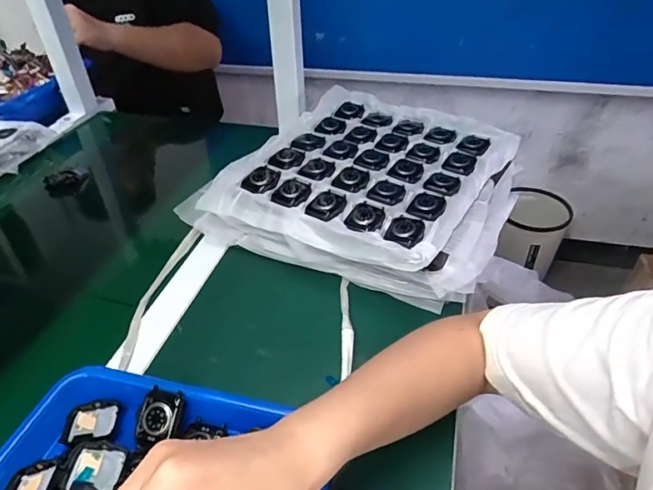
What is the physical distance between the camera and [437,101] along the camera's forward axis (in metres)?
1.046

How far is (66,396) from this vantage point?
1.307ft

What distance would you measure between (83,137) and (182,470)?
0.855 m

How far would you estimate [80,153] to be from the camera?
914mm

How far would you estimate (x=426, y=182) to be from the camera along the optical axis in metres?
0.540

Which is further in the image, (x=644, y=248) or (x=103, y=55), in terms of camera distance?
(x=644, y=248)

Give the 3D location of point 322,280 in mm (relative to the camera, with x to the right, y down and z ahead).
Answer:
(-4, 41, 541)

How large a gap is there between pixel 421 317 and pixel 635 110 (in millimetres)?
919

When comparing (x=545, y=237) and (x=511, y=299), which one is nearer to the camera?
(x=511, y=299)

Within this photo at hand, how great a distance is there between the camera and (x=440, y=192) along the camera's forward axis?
20.92 inches

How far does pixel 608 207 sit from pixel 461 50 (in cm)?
57.5

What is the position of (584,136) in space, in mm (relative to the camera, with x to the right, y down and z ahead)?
(607, -256, 1111)

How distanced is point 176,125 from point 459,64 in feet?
2.287

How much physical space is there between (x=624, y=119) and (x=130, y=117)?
1.125 m

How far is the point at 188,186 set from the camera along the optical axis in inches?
51.86

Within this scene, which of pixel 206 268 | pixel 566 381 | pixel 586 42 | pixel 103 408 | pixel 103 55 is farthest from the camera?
pixel 586 42

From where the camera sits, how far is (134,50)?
2.984ft

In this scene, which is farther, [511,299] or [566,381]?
[511,299]

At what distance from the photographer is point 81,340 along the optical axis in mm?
1001

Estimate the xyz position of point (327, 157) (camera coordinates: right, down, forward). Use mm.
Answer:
(2, -108, 587)

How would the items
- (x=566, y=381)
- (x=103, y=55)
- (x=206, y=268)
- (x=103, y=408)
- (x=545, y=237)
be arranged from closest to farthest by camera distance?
(x=566, y=381)
(x=103, y=408)
(x=206, y=268)
(x=103, y=55)
(x=545, y=237)

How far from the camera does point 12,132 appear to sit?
0.766m

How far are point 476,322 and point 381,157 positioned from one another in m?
0.264
